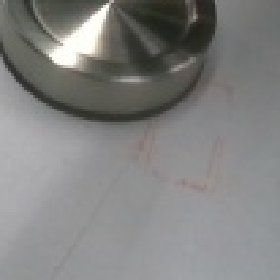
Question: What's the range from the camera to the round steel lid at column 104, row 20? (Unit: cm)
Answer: 18.7 centimeters

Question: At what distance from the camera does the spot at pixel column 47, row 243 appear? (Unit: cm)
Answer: 16.2 centimeters

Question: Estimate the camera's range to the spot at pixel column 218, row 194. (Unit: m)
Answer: 0.183 meters

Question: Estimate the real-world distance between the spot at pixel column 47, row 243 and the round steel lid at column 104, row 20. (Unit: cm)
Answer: 7.2 centimeters

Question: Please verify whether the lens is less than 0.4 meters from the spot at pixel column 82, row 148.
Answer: yes

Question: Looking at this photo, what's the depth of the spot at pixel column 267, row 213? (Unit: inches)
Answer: 7.2 inches

